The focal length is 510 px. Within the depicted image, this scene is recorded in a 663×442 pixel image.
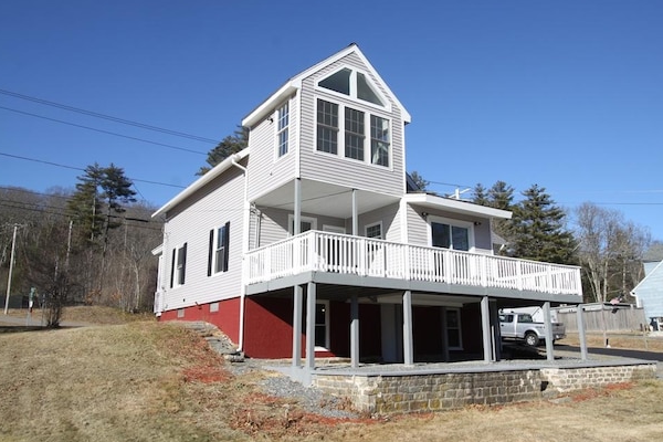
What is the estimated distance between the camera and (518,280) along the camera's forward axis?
659 inches

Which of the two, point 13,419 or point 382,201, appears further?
point 382,201

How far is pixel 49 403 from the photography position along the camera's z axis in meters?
9.61

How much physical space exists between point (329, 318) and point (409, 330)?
3899 millimetres

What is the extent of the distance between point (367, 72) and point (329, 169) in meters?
4.04

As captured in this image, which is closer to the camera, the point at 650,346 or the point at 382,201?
the point at 382,201

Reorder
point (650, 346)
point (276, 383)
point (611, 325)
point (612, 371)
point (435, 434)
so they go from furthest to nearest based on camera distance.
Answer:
point (611, 325), point (650, 346), point (612, 371), point (276, 383), point (435, 434)

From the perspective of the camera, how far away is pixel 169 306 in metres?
21.4

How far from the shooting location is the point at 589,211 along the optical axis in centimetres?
5700

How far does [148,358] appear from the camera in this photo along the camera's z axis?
12768mm

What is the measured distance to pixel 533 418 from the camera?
403 inches

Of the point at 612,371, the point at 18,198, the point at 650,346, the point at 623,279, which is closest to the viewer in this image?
the point at 612,371

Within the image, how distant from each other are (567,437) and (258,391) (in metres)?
6.01

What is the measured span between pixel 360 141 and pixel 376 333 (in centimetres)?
655

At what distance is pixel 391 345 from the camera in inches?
680

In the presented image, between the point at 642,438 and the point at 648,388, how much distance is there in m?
6.68

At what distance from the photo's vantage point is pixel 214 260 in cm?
1785

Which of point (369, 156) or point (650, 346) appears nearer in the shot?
point (369, 156)

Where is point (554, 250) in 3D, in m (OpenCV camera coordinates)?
(20.54, 2.70, 47.11)

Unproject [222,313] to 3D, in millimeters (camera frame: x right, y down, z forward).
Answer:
(-3506, 2973, 16607)

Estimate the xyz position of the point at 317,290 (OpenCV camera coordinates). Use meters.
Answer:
(-0.39, 1.94, 14.47)

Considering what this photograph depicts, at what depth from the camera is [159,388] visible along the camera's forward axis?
1067 centimetres

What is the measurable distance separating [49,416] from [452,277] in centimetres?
1064
